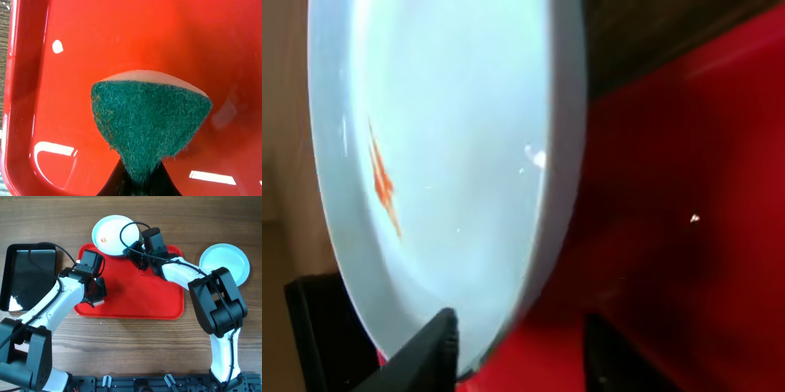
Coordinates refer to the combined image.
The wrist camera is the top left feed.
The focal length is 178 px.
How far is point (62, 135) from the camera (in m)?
0.13
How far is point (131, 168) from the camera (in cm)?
7.0
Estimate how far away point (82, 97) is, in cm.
12.5
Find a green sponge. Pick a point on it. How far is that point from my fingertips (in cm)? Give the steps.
Where the fingertips would meet: pixel (139, 161), depth: about 9.5 cm
Green sponge: pixel (149, 120), depth: about 7.0 cm
Ahead = object depth - fingertip depth = 7.0 - 9.5 = -2.5 cm
Right of the fingertips: about 0.4 cm
Down from the fingertips: about -2.5 cm
Distance = sqrt(ahead^2 + right^2 + down^2) = sqrt((-2.5)^2 + 0.4^2 + (-2.5)^2) = 3.6 cm
